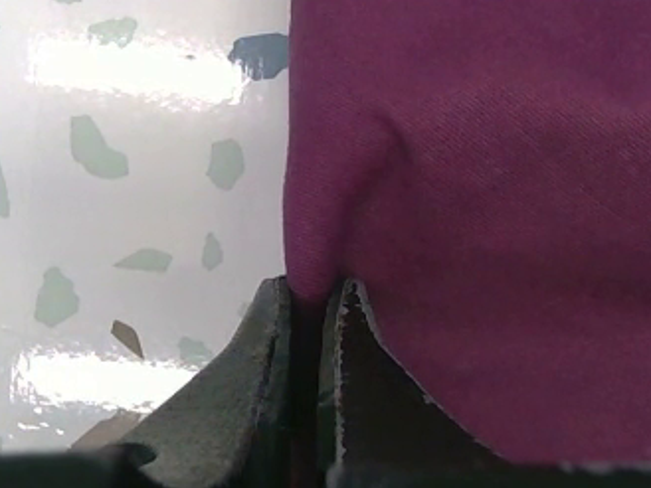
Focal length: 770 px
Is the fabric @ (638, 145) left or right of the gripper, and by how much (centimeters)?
right 6.8 centimeters
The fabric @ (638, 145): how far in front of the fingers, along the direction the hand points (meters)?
0.033 meters
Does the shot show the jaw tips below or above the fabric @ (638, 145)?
below
